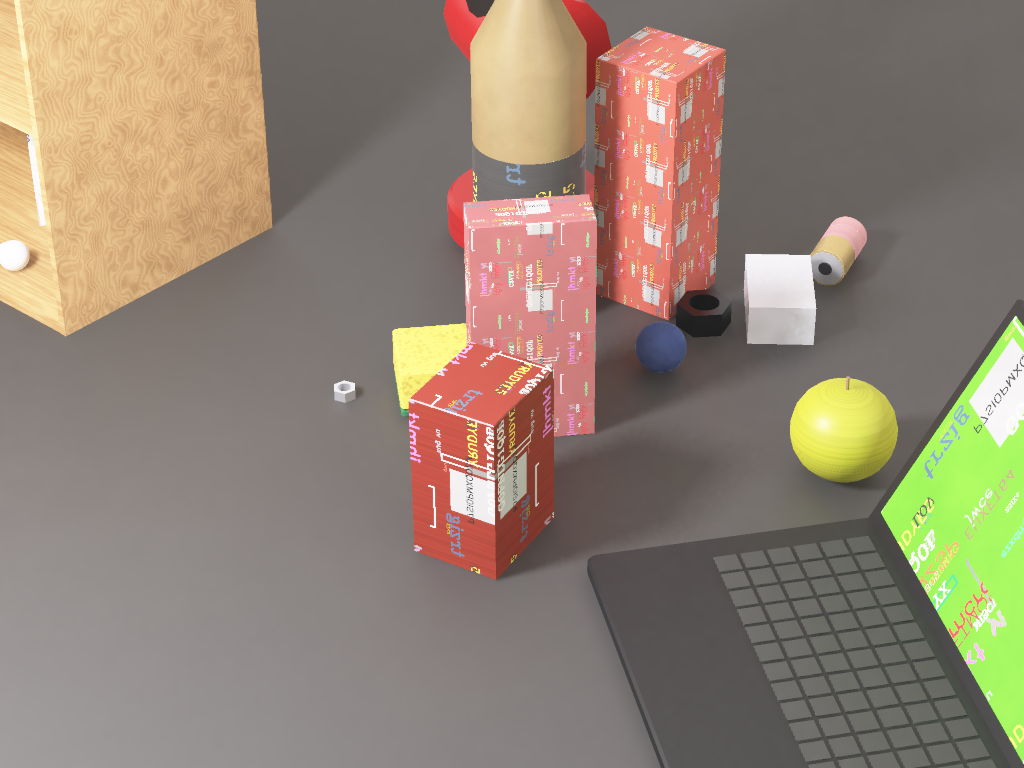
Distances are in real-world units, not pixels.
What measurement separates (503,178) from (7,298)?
430 millimetres

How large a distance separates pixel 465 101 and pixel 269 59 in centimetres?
21.5

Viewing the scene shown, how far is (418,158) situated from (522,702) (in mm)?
738

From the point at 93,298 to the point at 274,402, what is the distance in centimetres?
19.6

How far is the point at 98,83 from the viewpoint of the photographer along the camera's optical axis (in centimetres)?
176.2

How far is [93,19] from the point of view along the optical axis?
1.73 meters

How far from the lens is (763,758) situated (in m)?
1.41

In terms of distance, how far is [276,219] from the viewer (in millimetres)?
1987

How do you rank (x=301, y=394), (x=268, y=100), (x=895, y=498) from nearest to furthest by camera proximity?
1. (x=895, y=498)
2. (x=301, y=394)
3. (x=268, y=100)

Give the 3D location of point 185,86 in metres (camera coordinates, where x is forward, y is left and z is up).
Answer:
(1.834, 0.260, 0.237)

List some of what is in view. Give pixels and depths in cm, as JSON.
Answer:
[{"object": "nut", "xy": [703, 313], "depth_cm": 181.6}, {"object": "block", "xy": [779, 299], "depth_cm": 180.7}]

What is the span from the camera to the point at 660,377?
1778 millimetres

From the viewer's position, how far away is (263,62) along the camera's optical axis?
2244mm

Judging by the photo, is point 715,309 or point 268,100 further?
point 268,100

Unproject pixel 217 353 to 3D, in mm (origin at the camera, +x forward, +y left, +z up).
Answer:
(1811, 232, 24)

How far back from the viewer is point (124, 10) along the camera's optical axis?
1.75 metres

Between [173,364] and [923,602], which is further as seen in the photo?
[173,364]

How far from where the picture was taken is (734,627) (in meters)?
1.51
